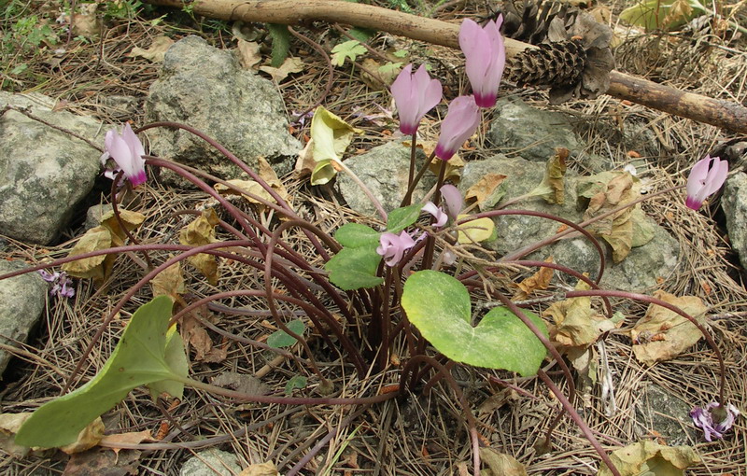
<question>Find the distance between the gray rock seen at (x=568, y=248) and the camera. Round it.</question>
<answer>~19 inches</answer>
<question>Give me the direct distance from the withered leaf seen at (x=577, y=321) to the spot at (x=725, y=45). Round it.</question>
<answer>~14 inches</answer>
<question>Give an estimate of the distance between the pink cyclamen flower seen at (x=484, y=59) and the gray rock seen at (x=568, y=248). Round it.</question>
<answer>~7 inches</answer>
<question>Give me the range from the camera to the withered leaf seen at (x=577, y=321). Round it.</question>
<answer>~16 inches</answer>
<question>Is the distance from the camera to the pine cone seen at (x=549, y=64) greater than the distance to the pink cyclamen flower seen at (x=484, y=59)? Write 1 for yes and 0 for no.</question>
<answer>1</answer>
<question>Checking: how far is the curled dry leaf seen at (x=99, y=243) from my camera right now? Round it.</question>
<answer>~18 inches</answer>
